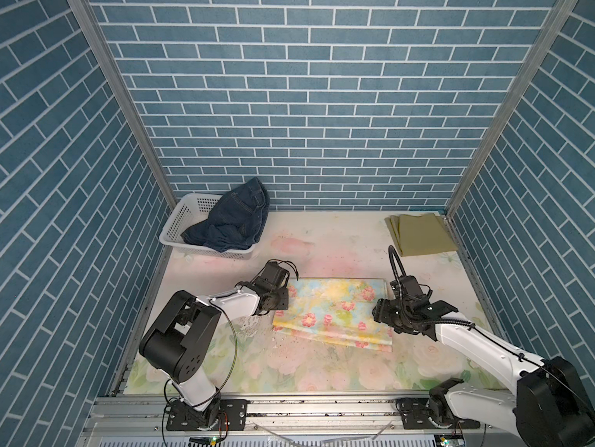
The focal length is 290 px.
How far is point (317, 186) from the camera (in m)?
1.178
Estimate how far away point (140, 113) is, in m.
0.936
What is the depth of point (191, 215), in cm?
117.6
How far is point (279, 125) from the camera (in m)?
0.975
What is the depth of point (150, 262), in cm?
107.4
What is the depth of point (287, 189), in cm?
119.7
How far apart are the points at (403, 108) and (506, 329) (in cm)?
80.6
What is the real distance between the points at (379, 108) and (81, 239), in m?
0.940
